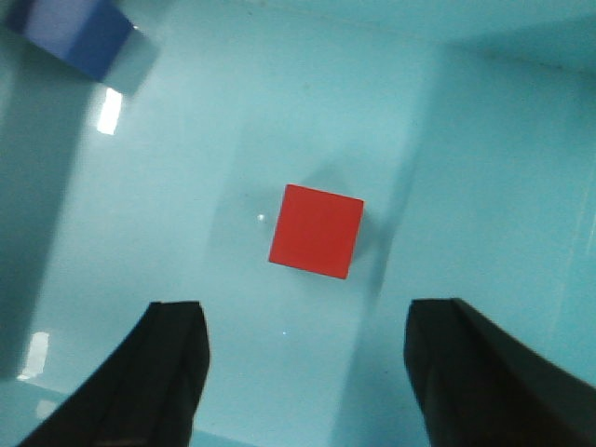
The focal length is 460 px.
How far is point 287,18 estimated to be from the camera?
0.25 metres

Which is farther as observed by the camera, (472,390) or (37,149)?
(37,149)

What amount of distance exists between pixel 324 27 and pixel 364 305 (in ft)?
0.49

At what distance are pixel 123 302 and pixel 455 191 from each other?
0.602ft

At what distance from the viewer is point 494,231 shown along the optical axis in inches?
9.39

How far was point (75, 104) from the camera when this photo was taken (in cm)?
25.1

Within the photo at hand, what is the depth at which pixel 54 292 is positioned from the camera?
0.25 m

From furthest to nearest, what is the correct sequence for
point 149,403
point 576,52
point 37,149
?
point 37,149, point 576,52, point 149,403

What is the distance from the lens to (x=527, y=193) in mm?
238

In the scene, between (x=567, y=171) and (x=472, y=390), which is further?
(x=567, y=171)

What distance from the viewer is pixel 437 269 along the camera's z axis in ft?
0.78

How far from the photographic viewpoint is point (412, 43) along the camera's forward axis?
0.803ft

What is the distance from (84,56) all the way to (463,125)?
195mm

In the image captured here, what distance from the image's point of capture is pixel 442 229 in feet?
0.79

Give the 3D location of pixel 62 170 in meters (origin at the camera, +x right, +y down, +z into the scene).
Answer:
(-0.126, -0.020, 0.249)

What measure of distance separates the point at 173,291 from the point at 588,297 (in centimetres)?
20.8

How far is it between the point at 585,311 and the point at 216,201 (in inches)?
7.55

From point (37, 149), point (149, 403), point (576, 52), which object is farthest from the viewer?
point (37, 149)

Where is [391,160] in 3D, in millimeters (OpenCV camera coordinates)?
(49, -25, 242)

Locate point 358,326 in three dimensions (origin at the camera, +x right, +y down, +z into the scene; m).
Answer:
(0.031, 0.061, 0.240)

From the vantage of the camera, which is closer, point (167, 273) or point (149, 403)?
point (149, 403)

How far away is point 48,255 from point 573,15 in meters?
0.28

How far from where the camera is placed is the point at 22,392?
0.782 ft
